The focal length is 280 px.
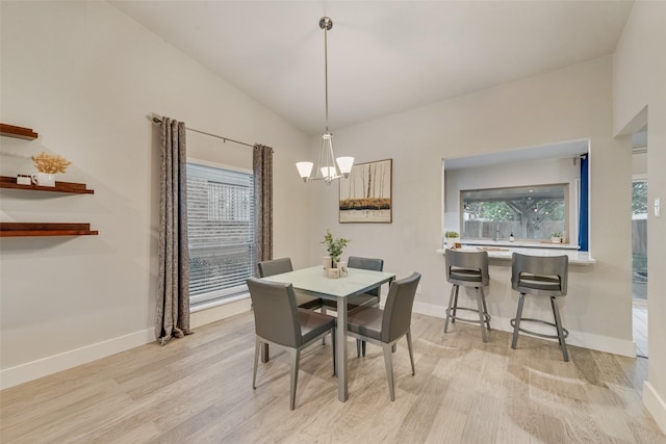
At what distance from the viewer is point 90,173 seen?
2646 mm

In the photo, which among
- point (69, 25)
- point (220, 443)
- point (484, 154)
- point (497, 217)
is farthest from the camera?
point (497, 217)

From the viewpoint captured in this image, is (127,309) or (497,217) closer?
(127,309)

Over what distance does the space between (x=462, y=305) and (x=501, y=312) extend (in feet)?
1.45

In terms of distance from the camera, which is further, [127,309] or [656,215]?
[127,309]

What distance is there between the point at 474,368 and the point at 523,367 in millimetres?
446

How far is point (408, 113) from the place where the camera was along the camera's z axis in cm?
401

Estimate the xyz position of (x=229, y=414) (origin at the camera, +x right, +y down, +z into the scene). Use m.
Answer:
(-0.71, 1.33, 1.91)

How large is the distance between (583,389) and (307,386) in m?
2.14

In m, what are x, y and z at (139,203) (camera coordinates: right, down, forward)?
(-2.08, -0.20, 2.98)

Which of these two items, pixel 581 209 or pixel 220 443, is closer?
pixel 220 443

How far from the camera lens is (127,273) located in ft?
9.52

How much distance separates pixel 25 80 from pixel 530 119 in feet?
15.9

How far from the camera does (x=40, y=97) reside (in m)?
2.38

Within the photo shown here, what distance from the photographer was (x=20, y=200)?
90.3 inches

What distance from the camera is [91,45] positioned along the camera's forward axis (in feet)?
8.66

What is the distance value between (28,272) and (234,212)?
6.82 feet

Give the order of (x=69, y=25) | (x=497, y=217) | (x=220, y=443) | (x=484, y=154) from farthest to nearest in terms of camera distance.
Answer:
(x=497, y=217)
(x=484, y=154)
(x=69, y=25)
(x=220, y=443)

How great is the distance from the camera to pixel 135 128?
9.68 ft

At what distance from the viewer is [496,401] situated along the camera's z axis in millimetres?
2020

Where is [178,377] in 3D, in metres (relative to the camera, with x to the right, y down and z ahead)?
(-1.31, 1.33, 2.35)

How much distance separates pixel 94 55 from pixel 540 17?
4.07 meters

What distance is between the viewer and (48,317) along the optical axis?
243cm
